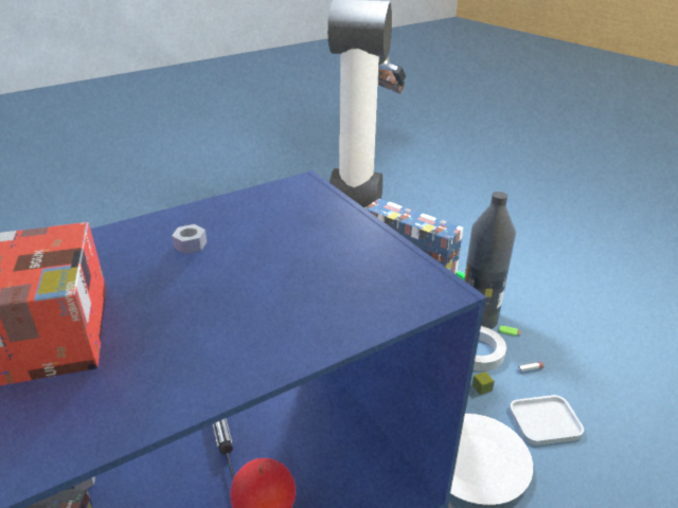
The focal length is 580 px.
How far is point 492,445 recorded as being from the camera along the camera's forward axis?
100.5cm

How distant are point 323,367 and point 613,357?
997 mm

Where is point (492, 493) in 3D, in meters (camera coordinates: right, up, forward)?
(0.243, -0.381, 0.918)

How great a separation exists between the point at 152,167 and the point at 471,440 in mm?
1431

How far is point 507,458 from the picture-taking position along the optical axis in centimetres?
98.0

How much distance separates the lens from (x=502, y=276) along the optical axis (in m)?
1.191

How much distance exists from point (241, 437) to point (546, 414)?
63.4 centimetres

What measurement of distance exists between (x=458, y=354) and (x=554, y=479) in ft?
1.915

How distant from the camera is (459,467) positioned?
38.06 inches

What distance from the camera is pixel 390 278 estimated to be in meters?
0.483

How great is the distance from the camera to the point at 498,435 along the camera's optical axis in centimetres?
101.4

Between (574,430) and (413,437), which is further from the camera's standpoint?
(574,430)

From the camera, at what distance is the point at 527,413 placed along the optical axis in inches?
41.97

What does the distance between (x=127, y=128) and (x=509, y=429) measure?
1866 millimetres

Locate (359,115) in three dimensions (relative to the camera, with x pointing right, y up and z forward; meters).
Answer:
(0.046, 0.309, 1.285)

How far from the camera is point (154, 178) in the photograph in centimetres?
189.2

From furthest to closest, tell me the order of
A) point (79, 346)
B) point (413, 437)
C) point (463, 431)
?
1. point (463, 431)
2. point (413, 437)
3. point (79, 346)

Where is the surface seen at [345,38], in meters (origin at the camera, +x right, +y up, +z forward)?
(0.014, 0.447, 1.193)

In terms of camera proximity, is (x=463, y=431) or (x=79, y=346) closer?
(x=79, y=346)

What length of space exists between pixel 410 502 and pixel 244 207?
1.166ft

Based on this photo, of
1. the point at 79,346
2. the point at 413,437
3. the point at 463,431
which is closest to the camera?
the point at 79,346

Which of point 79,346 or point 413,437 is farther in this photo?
point 413,437

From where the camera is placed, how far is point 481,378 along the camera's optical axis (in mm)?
1104
